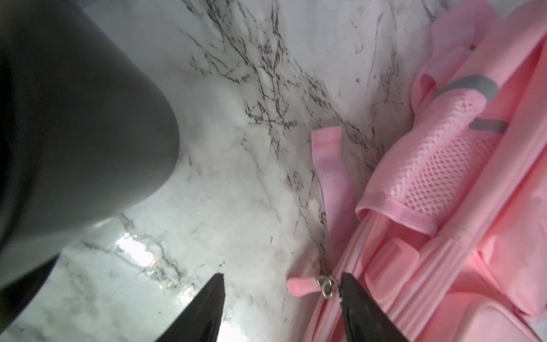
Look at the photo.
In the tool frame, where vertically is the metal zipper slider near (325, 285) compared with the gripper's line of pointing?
Down 32 mm
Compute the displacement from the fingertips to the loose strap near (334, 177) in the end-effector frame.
Right 45 mm; up 17 mm; forward 70 mm
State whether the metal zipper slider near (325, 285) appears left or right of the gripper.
Right
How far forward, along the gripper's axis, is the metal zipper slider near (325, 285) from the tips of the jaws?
19 mm
